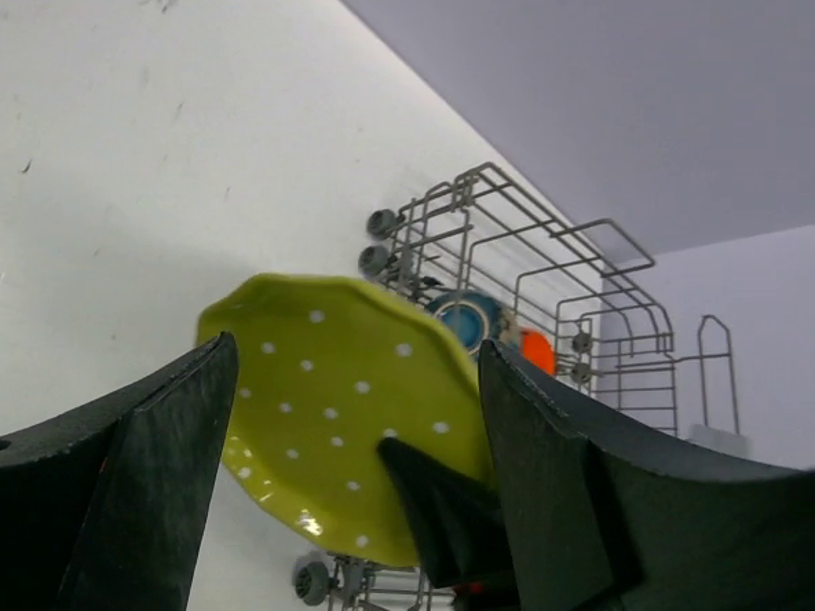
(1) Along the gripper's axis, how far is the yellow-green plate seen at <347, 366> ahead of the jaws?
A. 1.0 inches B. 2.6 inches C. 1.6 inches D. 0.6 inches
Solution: B.
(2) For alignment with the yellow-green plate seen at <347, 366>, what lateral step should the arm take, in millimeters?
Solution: 11 millimeters to the left.
